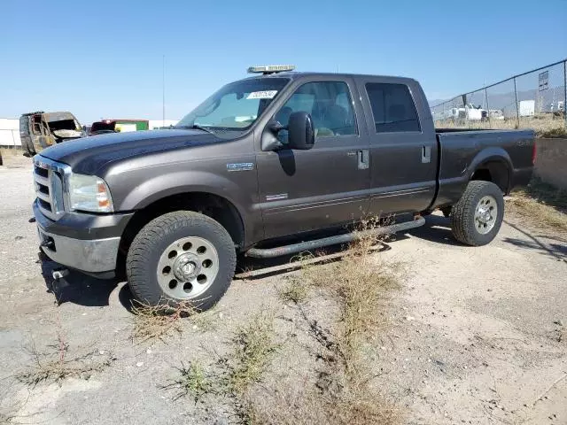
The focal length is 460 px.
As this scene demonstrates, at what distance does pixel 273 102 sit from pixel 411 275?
2220 mm

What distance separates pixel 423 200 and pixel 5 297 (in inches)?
168

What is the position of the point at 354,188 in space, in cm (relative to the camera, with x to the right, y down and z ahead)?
(70, -24, 448)

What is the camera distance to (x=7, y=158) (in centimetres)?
2162

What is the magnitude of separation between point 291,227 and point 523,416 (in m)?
2.30

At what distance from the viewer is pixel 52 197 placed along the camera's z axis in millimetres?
3479

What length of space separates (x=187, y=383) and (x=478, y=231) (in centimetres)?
429

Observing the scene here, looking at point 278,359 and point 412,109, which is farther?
point 412,109

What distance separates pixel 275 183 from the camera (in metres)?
3.94

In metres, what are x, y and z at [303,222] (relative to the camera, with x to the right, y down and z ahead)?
(0.18, 0.09, 4.23)

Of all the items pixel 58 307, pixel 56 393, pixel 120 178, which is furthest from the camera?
pixel 58 307

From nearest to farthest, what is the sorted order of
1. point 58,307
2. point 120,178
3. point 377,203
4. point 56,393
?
point 56,393, point 120,178, point 58,307, point 377,203

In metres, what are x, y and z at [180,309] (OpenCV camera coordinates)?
(-0.78, 0.73, 3.44)

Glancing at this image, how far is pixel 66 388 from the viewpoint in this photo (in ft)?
8.92

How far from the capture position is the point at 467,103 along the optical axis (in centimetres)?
1762

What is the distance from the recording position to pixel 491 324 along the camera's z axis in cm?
360

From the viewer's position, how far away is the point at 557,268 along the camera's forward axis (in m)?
4.89

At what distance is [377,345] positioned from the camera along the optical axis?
10.5 ft

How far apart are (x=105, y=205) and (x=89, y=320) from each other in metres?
1.05

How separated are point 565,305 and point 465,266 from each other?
1152mm

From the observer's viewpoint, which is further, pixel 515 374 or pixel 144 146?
pixel 144 146

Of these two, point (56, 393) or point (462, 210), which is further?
point (462, 210)

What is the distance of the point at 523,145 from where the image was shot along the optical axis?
19.5 ft
